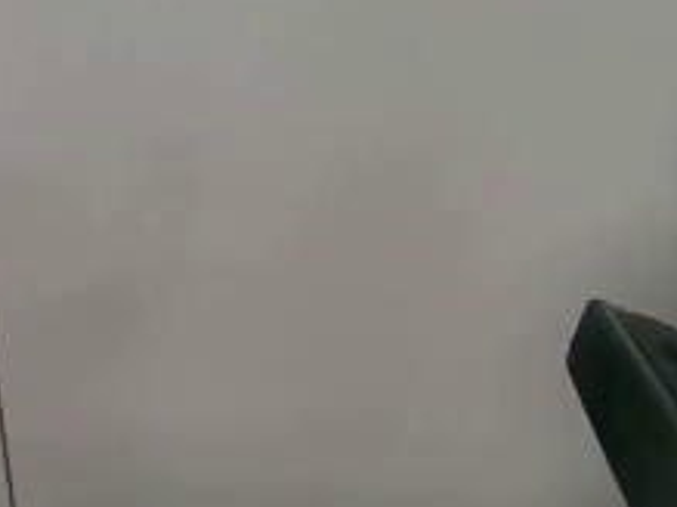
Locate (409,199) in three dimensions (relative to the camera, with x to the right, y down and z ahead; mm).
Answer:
(31, -24, 487)

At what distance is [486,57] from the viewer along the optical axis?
1.499 feet

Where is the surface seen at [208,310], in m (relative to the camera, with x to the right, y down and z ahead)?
(-0.065, 0.028, 0.501)

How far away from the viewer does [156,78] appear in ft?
1.41

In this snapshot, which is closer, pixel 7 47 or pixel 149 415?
pixel 7 47

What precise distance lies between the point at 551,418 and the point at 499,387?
0.04m

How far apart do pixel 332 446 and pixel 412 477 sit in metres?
0.06

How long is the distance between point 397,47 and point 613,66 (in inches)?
3.75

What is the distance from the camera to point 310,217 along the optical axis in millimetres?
483

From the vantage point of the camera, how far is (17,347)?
1.615 feet

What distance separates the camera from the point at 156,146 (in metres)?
0.45

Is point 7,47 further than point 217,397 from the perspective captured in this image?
No

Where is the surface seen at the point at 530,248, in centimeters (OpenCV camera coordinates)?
(8.9, -0.1, 51.7)

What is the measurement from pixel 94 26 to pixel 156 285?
13.2 cm

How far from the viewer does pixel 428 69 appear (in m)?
0.46

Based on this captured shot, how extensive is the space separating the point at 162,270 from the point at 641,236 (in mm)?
231

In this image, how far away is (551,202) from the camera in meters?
0.50

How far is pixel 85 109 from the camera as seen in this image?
0.43 m

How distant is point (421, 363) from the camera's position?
544 mm

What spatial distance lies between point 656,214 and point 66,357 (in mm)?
294
